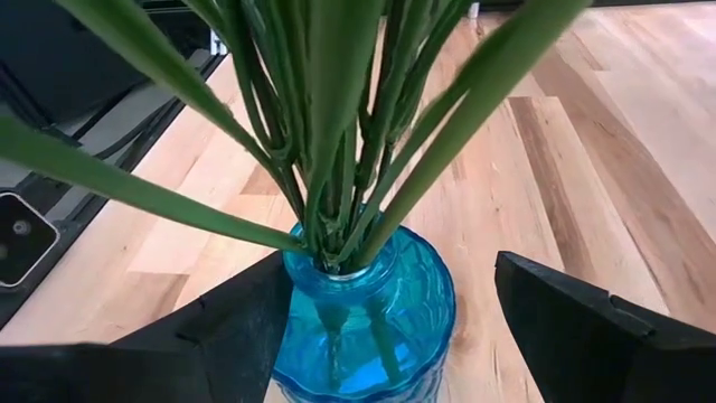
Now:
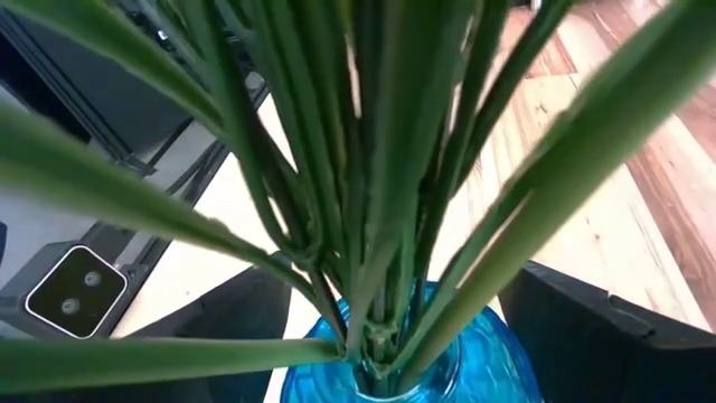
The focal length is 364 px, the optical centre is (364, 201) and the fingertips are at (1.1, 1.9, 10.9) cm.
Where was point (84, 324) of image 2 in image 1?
[10, 270]
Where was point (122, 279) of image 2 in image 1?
[54, 231]
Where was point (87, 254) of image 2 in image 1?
[18, 203]
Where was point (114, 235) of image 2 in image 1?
[47, 188]
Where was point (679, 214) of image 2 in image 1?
[560, 195]
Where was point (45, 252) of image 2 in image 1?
out of view
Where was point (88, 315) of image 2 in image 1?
[15, 263]
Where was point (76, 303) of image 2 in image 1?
[4, 250]
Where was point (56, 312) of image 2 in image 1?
out of view
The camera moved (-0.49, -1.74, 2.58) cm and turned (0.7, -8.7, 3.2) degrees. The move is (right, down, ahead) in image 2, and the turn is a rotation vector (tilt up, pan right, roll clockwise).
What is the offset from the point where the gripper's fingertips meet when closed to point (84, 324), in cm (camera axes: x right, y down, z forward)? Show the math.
In image 1: (10, 270)
Lens distortion: small
Without the rotation = (10, 270) rotated by (-0.7, 8.7, -3.2) degrees = (107, 282)
Disparity in y = 282 - 324 = -42 px
Pixels from centre = 282 - 201 = 81 px
Depth = (focal length · move down - pixels from centre · move ahead) / disparity = (364 · (-1.74) - 81 · 2.58) / (-42) = (-633.36 - 208.98) / (-42) = -842.34 / (-42) = 20.1 cm
Right of the camera ≈ -15.8 cm
Down from the camera ≈ 6.8 cm
Offset = (right, down, depth) - fingertips = (-15.8, 6.8, 20.1) - (1.1, 1.9, 10.9) = (-16.9, 4.9, 9.2) cm
Between the fingers? no
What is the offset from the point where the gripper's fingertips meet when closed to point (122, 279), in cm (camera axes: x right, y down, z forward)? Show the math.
In image 1: (54, 231)
Lens distortion: small
Without the rotation = (54, 231) rotated by (-0.7, 8.7, -3.2) degrees = (141, 246)
Disparity in y = 246 - 279 = -33 px
Pixels from centre = 246 - 201 = 45 px
Depth = (focal length · move down - pixels from centre · move ahead) / disparity = (364 · (-1.74) - 45 · 2.58) / (-33) = (-633.36 - 116.1) / (-33) = -749.46 / (-33) = 22.7 cm
Right of the camera ≈ -15.3 cm
Down from the camera ≈ 4.9 cm
Offset = (right, down, depth) - fingertips = (-15.3, 4.9, 22.7) - (1.1, 1.9, 10.9) = (-16.4, 3.0, 11.8) cm
Between the fingers? no
